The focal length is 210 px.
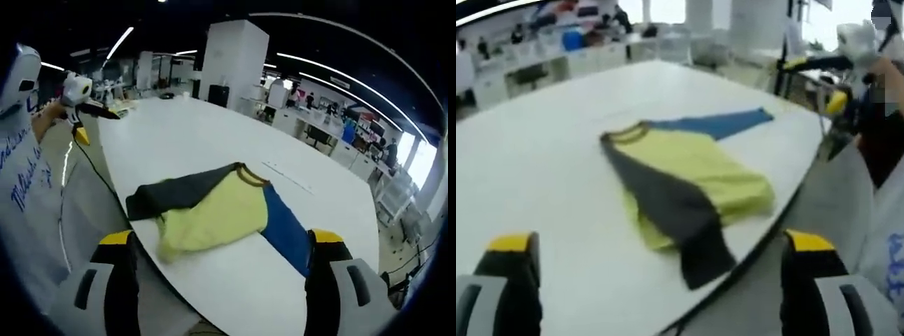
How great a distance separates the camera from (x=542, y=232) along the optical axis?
315 millimetres

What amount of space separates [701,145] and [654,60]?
3.445 ft

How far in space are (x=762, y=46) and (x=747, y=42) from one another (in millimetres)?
408

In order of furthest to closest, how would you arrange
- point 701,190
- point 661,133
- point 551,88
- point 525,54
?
point 525,54, point 551,88, point 661,133, point 701,190

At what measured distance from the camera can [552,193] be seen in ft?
1.279

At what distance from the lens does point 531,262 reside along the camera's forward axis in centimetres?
7.2

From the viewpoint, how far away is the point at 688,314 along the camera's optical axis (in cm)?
24.8

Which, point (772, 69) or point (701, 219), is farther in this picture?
point (772, 69)

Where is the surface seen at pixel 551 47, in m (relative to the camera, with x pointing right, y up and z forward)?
(-1.466, 1.372, 1.820)

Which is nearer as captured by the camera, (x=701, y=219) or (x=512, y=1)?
(x=701, y=219)

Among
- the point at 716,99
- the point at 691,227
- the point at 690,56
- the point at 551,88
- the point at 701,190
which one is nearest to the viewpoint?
the point at 691,227

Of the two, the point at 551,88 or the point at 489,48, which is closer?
the point at 551,88

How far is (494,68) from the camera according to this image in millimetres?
1653

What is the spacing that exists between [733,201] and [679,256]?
13.5 centimetres

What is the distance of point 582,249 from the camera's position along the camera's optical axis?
30.6 centimetres

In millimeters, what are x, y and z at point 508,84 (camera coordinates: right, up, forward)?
(-1991, 937, 1728)

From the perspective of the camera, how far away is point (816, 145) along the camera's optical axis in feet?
1.935

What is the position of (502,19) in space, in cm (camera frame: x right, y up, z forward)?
(-510.3, 422.6, 331.8)

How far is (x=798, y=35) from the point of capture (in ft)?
2.861

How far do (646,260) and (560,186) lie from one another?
0.836ft

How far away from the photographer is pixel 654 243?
1.072ft

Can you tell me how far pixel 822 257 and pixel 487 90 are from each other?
2580mm

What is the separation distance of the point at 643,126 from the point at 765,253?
1.529 ft
